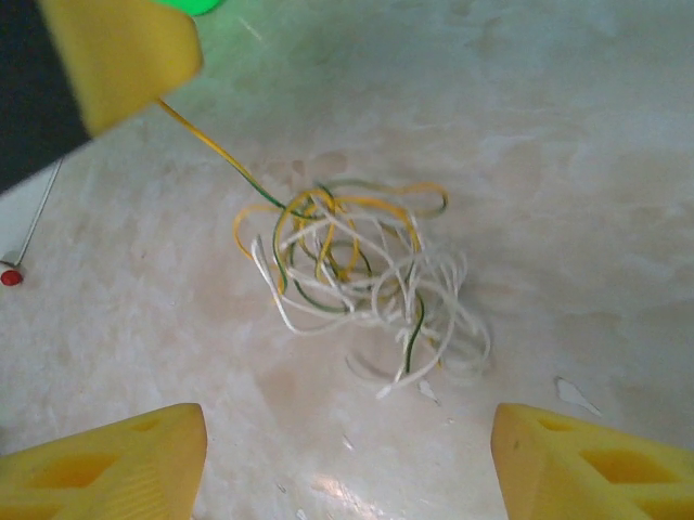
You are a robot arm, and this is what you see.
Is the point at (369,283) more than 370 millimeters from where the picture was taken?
Nope

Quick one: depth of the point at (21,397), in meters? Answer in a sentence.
The z-distance from the camera to the point at (21,397) is 0.348 meters.

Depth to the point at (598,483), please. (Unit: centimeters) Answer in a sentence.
From the lens, the point at (598,483) is about 6.0 centimeters away.

